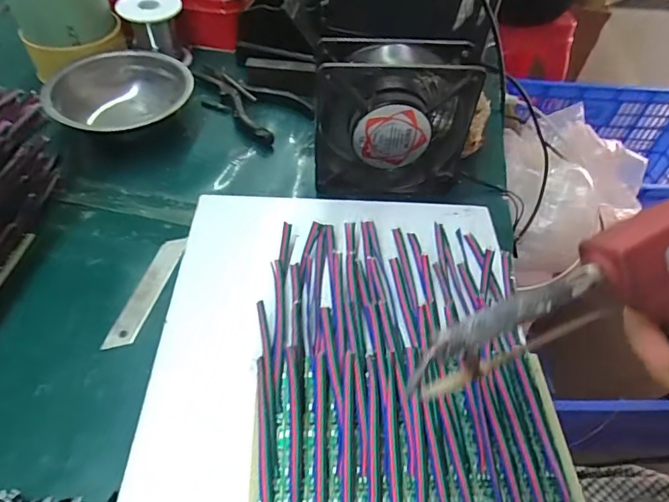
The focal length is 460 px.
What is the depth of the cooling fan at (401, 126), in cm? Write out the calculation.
Edges: (315, 88), (483, 88)
True span ≈ 13.7 cm
Apparent span = 483 - 315 = 168 px
Distance = focal length · true span / apparent span = 460 · 13.7 / 168 = 37.5 cm
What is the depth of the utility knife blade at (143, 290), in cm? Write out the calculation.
Edges: (177, 239), (115, 347)
True span ≈ 9.0 cm
Apparent span = √((177 - 115)² + (347 - 239)²) = 125 px
Distance = focal length · true span / apparent span = 460 · 9.0 / 125 = 33.1 cm
